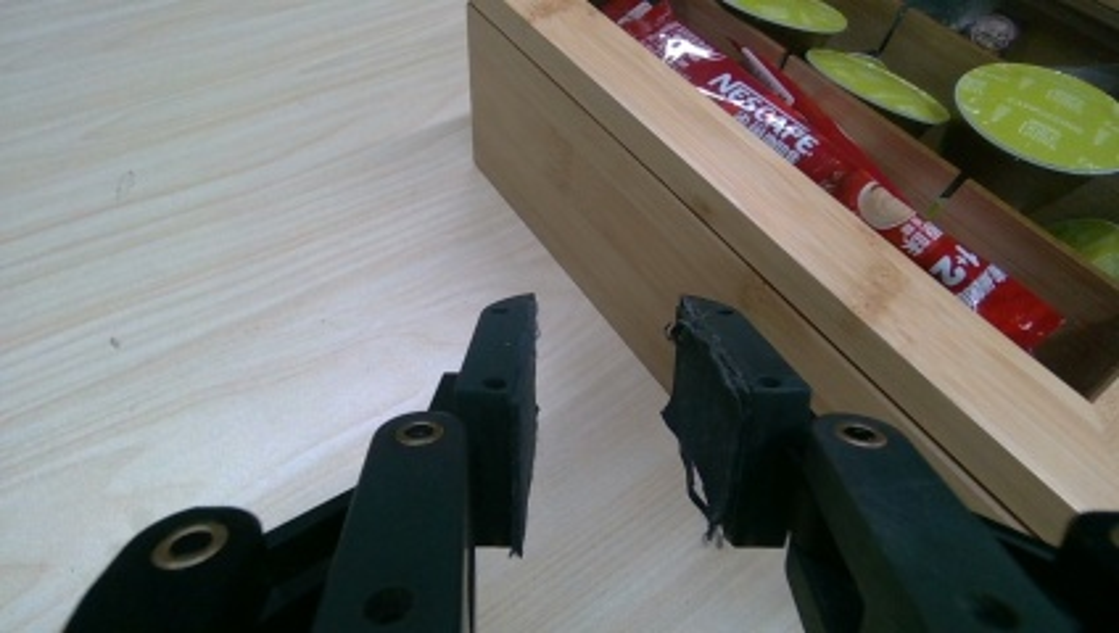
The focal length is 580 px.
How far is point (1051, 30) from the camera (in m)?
0.241
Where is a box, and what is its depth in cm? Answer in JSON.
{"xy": [663, 204], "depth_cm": 15.8}
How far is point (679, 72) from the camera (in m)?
0.178
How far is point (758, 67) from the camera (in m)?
0.180
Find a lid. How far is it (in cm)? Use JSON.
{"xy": [856, 72], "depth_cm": 19.5}
